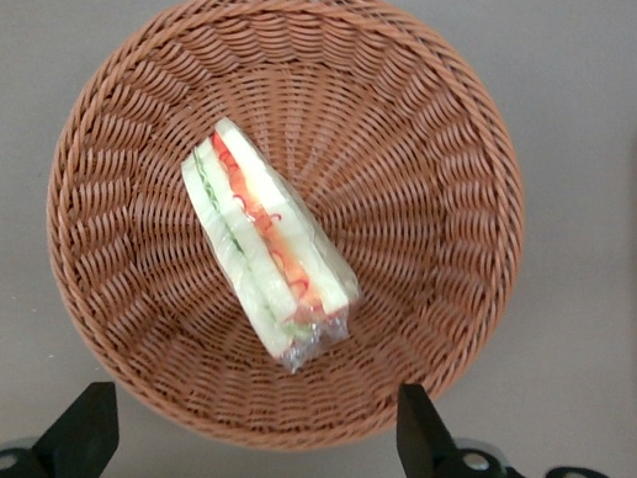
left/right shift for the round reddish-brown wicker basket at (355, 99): Right 0.05 m.
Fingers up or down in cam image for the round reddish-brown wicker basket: Up.
